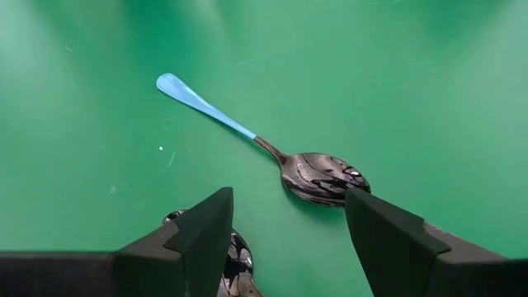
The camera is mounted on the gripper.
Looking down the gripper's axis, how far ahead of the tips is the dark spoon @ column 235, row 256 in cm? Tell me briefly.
About 3.1 cm, forward only.

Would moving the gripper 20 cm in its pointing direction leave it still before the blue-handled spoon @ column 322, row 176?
No.

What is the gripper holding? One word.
Nothing

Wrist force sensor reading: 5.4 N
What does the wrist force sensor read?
5.4 N

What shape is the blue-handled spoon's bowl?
The bowl is oval.

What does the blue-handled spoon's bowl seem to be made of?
Shiny metal

